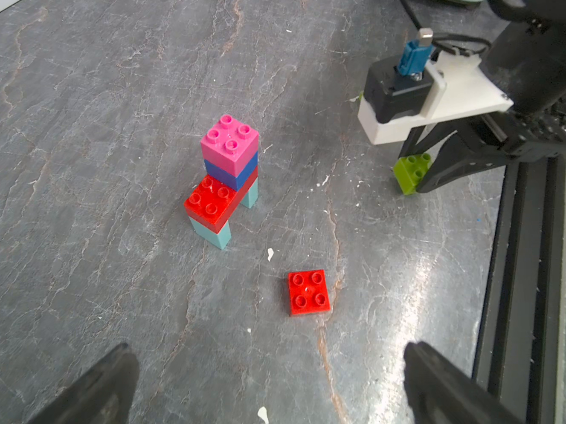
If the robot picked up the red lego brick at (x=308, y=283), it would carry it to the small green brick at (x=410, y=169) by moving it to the right in the frame.
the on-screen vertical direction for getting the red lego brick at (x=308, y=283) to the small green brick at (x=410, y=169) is up
